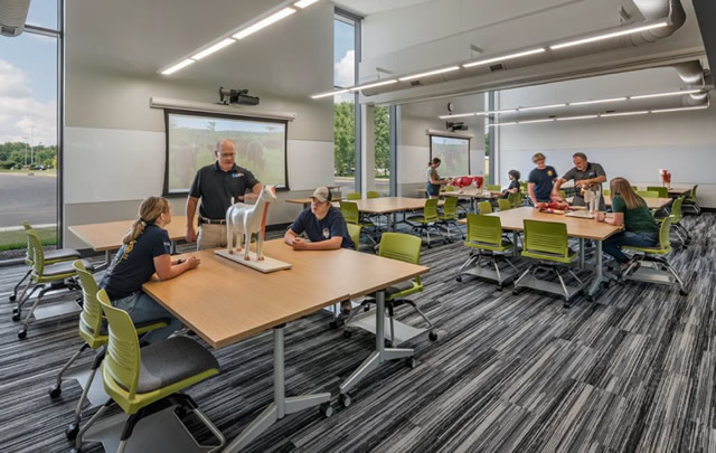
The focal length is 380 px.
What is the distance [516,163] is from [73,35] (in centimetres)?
1339

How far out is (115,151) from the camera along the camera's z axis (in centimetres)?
613

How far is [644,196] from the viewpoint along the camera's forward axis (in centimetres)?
718

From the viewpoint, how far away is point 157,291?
6.70 ft

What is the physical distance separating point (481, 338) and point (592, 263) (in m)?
3.06

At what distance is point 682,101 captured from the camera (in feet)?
31.1

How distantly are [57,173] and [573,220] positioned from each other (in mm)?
7199

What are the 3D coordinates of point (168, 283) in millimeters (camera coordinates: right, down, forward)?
(-1076, 324, 2174)

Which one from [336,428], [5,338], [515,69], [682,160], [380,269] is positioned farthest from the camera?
[682,160]

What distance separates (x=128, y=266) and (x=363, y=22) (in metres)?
9.75

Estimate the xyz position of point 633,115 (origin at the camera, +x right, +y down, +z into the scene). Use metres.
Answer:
(8.45, -3.39, 11.74)

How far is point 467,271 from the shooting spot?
4.94 m

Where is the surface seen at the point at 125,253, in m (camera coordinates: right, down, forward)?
(-1.29, 0.15, 2.13)

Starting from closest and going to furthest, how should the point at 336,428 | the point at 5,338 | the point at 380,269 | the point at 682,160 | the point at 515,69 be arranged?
the point at 336,428 → the point at 380,269 → the point at 5,338 → the point at 515,69 → the point at 682,160

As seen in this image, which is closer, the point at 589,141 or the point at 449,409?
the point at 449,409

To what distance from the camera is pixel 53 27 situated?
18.2 feet

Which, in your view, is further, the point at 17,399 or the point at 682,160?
the point at 682,160

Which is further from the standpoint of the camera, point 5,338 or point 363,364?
point 5,338

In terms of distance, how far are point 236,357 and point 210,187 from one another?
1.55 metres

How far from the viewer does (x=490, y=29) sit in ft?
24.7

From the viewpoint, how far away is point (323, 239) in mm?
3268

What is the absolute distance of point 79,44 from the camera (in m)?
5.69

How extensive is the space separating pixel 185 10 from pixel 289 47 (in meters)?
2.21
